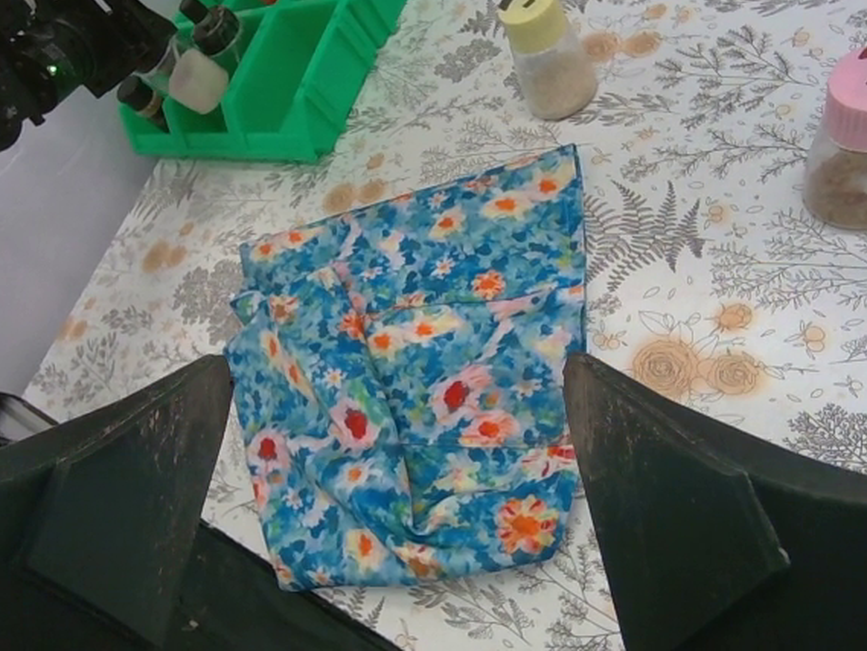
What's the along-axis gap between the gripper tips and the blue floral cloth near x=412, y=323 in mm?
Along the gripper's pointing direction, the blue floral cloth lies ahead of the fingertips by 218 mm.
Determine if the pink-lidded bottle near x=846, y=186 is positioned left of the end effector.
no
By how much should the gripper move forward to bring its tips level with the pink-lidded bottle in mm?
Projected onto the approach axis, the distance from the fingertips to the pink-lidded bottle comes to 195 mm.
